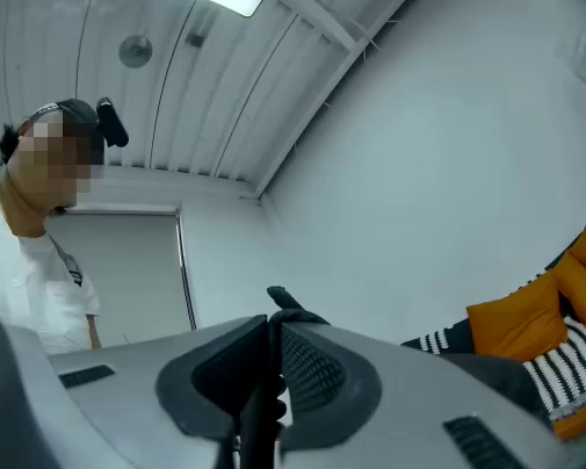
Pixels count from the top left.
Taking the point at (399,311) as the reference, the point at (288,89) is farther away by 23.2 centimetres.
The depth of the point at (203,150) is 146.3 centimetres.
The point at (391,310) sits 110.7 centimetres from the camera.
In camera coordinates, the point at (127,254) has a depth of 109.3 centimetres.
The point at (123,289) is at a depth of 98.0 centimetres.
The camera sees the point at (248,64) at a depth of 99.7 centimetres.
Measured in 3D, the distance from the point at (399,311) to the point at (123,289) is 201.8 centimetres.
